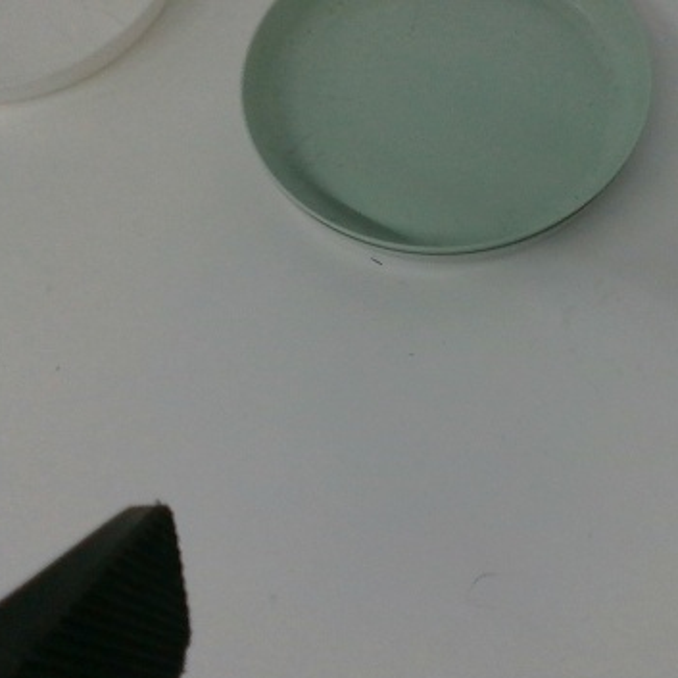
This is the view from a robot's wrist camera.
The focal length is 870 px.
**Question:** How far forward until the jaws are level with the mint bowl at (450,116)?
[1] 0.322 m
[2] 0.589 m
[3] 1.074 m
[4] 1.961 m
**Answer:** 1

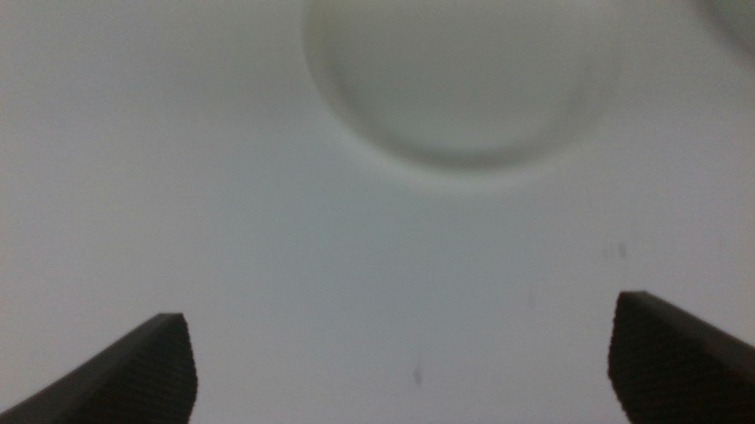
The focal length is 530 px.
**Question:** How far forward until the jaws are level with the cream-white bowl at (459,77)?
[1] 0.210 m
[2] 0.294 m
[3] 0.106 m
[4] 0.149 m
**Answer:** 1

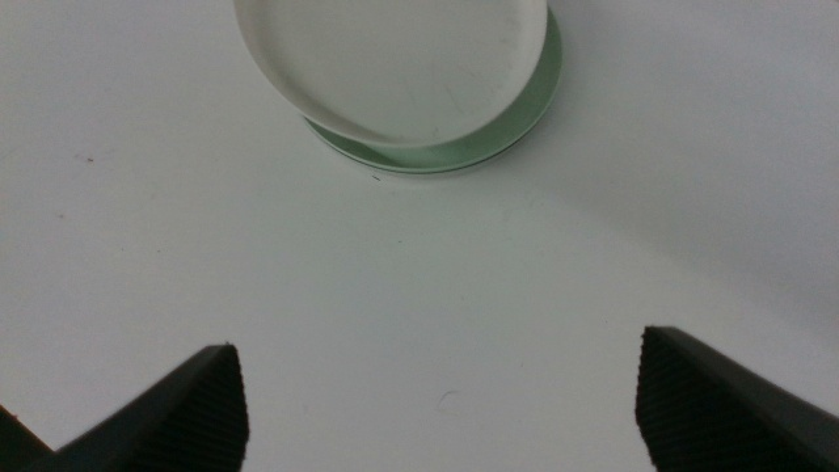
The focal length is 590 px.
**Question:** How far forward until the jaws are level with the white bowl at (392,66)?
[1] 0.327 m
[2] 0.546 m
[3] 0.117 m
[4] 0.196 m
**Answer:** 1

